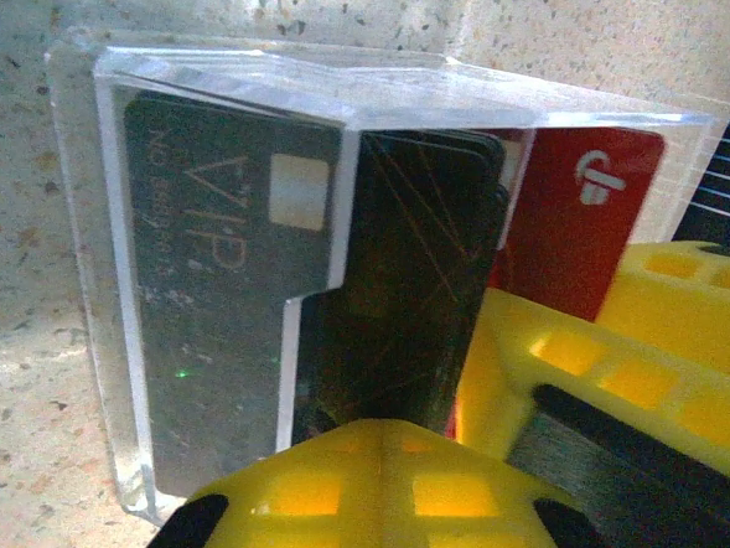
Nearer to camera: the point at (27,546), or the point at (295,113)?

point at (295,113)

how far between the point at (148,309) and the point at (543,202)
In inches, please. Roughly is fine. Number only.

3

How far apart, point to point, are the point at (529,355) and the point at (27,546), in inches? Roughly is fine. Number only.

4

